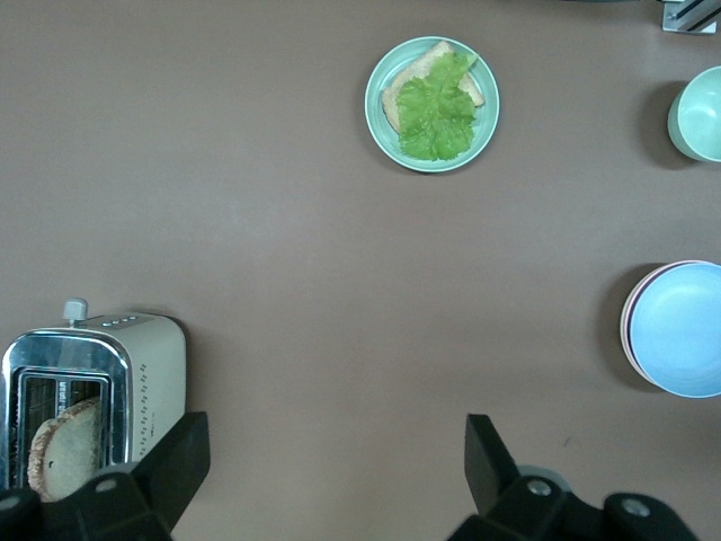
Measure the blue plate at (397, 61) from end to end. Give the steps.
Actual span ≈ 20.0 cm
Edge pixels: (432, 36), (432, 171)
Span in the image = 171 - 36 = 135 px
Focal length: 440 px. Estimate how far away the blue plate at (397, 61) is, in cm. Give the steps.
Distance = focal length × actual span / span in the image = 440 × 20.0 / 135 = 65.2 cm
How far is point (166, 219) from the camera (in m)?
0.671
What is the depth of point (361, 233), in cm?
67.3
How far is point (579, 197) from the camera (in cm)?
67.4
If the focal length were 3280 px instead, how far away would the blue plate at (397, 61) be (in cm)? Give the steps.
Distance = focal length × actual span / span in the image = 3280 × 20.0 / 135 = 485.9 cm
